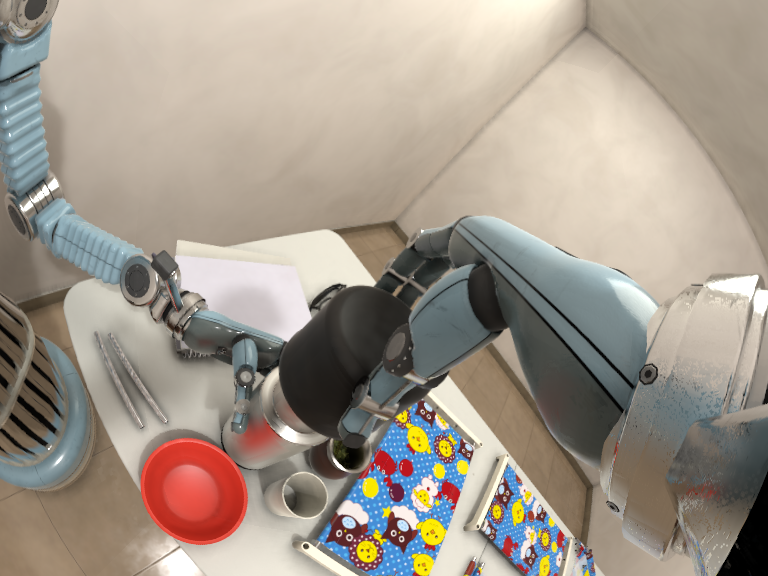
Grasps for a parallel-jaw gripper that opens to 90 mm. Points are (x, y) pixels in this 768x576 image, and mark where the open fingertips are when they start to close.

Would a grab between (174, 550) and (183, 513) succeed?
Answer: Yes

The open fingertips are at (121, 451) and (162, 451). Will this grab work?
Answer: No

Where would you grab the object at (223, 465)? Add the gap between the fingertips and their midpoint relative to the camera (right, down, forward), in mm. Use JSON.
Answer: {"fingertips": [[126, 484], [168, 484]], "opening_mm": 60, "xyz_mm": [-300, 249, 269]}

